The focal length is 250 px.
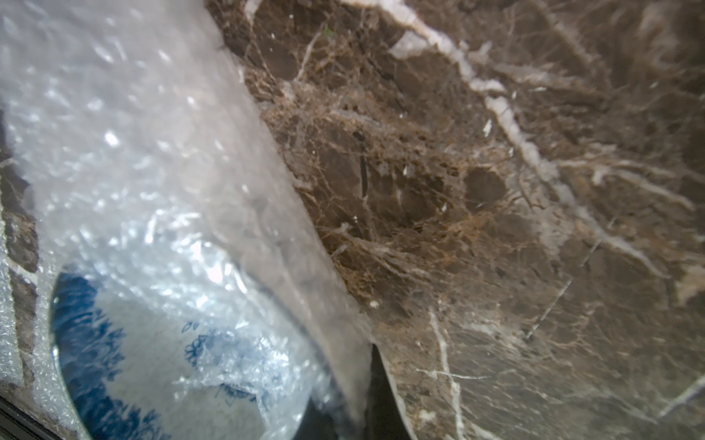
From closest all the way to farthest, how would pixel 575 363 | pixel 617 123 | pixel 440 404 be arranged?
pixel 617 123
pixel 575 363
pixel 440 404

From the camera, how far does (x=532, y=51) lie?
0.09 meters

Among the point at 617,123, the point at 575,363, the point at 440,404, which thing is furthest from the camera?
the point at 440,404

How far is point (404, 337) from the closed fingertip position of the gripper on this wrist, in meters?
0.04

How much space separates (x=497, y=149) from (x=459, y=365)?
0.10 m

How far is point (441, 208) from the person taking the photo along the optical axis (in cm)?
10.6

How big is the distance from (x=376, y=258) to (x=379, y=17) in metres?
0.09

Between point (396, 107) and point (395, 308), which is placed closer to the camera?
point (396, 107)

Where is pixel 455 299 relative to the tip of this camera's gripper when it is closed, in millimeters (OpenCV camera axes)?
(48, -16, 20)

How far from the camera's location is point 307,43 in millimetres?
100

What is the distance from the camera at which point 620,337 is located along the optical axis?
4.11 inches

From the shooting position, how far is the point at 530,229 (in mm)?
101

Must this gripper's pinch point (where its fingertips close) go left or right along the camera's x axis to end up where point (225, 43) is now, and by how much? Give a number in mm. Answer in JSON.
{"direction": "left", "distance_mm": 54}

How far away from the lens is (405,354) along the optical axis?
12.8cm

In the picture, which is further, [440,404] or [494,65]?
[440,404]

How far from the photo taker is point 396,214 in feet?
0.36

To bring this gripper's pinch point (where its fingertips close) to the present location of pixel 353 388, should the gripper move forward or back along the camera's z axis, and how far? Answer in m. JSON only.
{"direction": "back", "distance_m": 0.022}

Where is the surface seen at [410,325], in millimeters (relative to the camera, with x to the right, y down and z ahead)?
(30, 49, 123)

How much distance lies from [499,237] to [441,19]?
0.08m

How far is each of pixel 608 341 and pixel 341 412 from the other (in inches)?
4.73

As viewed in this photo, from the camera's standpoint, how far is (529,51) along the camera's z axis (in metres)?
0.09

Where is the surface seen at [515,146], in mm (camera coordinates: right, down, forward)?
(63, -26, 94)

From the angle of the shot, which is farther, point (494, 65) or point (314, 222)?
point (314, 222)

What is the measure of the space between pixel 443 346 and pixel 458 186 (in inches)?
2.92

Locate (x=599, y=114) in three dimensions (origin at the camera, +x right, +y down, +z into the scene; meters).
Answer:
(0.087, -0.035, 0.087)

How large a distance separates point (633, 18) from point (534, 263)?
8.3cm

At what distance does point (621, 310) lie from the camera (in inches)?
4.00
